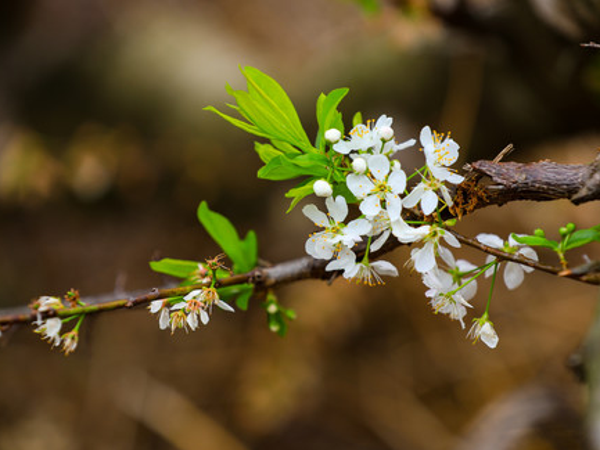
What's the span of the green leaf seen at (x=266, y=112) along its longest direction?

36 mm.

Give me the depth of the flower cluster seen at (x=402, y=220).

223 mm.

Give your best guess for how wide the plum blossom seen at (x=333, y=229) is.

21 mm.

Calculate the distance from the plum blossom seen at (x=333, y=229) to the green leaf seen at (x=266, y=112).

45 mm.

